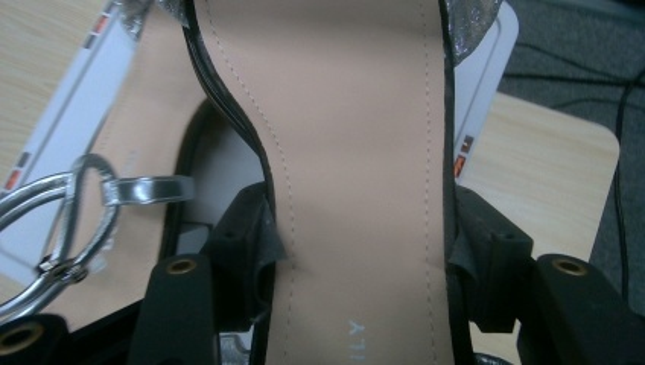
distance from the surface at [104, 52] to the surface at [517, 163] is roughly 0.369 m
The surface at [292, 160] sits 0.088 m from the camera.
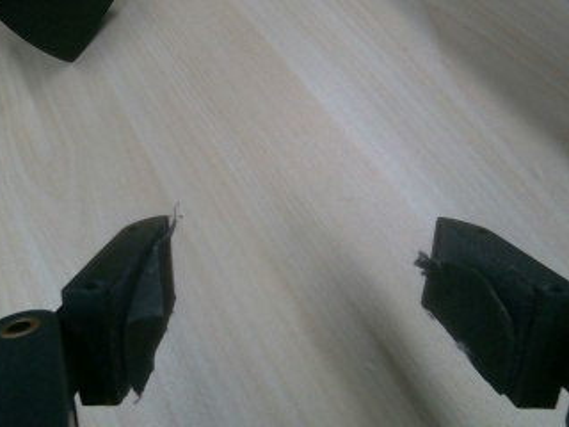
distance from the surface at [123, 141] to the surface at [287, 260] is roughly 0.105 m
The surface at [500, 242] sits 0.083 m from the camera.
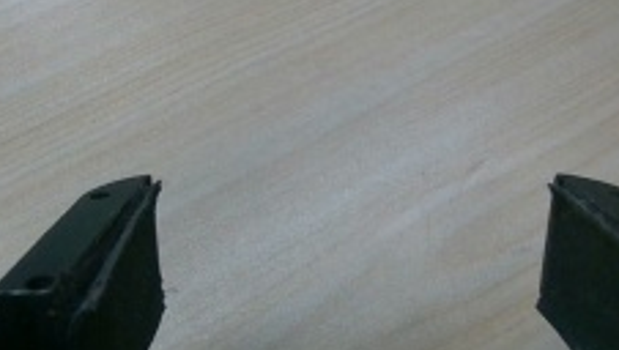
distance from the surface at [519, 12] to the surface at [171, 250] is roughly 0.118 m
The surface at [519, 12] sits 0.172 m from the camera.
